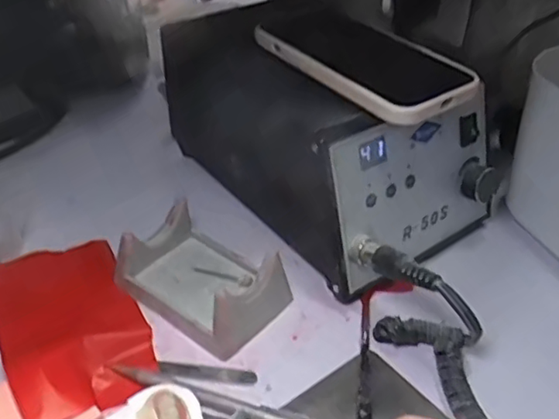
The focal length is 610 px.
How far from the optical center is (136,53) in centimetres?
61.1

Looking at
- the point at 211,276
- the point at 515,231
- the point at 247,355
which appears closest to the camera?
the point at 247,355

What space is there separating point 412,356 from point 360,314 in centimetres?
4.3

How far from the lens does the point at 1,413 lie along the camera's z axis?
31.7 centimetres

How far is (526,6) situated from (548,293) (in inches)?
13.40

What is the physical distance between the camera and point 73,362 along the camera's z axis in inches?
13.39

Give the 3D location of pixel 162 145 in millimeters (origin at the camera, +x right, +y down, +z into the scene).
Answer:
(-99, -54, 525)

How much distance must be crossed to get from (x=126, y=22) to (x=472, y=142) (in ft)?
1.18

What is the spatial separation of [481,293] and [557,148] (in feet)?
0.36

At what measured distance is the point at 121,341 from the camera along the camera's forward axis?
1.186ft

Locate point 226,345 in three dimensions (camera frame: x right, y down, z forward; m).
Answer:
(-0.031, 0.078, 0.354)

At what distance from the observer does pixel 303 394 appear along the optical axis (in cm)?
34.2

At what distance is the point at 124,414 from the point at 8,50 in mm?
354

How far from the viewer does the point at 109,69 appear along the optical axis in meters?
0.60

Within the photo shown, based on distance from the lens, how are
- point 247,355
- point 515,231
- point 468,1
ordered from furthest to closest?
point 468,1, point 515,231, point 247,355

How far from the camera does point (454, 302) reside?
32.3cm

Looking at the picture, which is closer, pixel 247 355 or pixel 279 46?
pixel 247 355

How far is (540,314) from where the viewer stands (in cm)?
40.1

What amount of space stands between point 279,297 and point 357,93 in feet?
0.43

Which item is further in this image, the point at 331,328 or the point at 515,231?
the point at 515,231

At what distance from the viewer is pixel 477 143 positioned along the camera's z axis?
1.373ft

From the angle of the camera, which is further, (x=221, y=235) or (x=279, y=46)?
(x=221, y=235)

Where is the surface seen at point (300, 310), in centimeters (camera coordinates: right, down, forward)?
(1.4, 6.4, 39.1)
